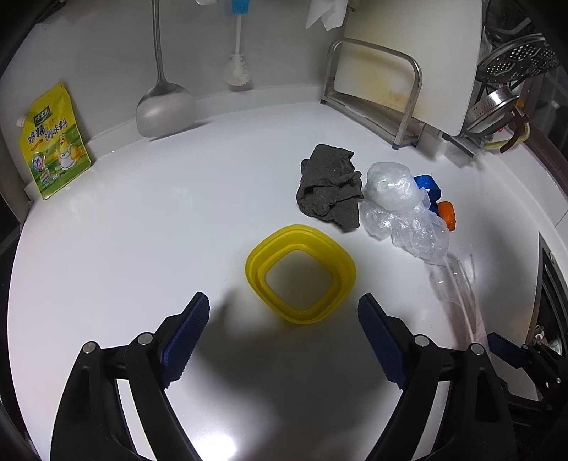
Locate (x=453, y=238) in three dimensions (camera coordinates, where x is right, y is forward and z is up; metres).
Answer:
(0.206, 0.206, -0.001)

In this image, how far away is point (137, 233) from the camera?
0.18 m

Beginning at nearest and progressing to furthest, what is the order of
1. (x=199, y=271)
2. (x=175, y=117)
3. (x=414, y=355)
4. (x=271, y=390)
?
1. (x=414, y=355)
2. (x=271, y=390)
3. (x=199, y=271)
4. (x=175, y=117)

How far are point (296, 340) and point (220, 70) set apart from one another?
1.330 feet

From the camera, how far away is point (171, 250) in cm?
17.0

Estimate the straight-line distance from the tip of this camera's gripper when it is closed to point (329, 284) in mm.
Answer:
49

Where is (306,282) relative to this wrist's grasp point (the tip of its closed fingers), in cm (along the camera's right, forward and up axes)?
(1.7, 3.4, 0.0)

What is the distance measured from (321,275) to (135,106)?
37.7 centimetres

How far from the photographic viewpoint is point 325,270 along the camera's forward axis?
17.1 cm

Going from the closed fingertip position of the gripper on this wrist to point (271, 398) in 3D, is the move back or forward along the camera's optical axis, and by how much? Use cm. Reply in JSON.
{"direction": "back", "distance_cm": 1.9}

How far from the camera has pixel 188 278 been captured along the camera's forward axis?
157mm

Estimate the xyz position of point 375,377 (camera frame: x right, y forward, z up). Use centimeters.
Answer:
(6.5, 12.0, -9.9)

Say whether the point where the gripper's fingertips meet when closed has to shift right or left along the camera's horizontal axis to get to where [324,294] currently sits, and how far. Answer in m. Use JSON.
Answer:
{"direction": "right", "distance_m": 0.031}

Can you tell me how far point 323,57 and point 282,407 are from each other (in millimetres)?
552

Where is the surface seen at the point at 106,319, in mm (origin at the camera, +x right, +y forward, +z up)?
(-145, 124, -68)

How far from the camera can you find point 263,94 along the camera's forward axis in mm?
357

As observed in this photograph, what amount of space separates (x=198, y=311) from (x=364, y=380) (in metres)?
0.12

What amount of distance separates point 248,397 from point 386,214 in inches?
7.21

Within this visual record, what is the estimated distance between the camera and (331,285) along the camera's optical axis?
164 millimetres

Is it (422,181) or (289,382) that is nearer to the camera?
(289,382)

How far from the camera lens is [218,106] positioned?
0.33 meters

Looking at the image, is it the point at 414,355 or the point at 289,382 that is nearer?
the point at 414,355

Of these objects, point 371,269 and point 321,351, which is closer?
point 321,351

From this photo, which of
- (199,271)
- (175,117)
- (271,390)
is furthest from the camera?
(175,117)

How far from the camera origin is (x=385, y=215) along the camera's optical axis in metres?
0.18

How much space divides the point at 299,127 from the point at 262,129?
0.06 metres

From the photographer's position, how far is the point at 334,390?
11.6 cm
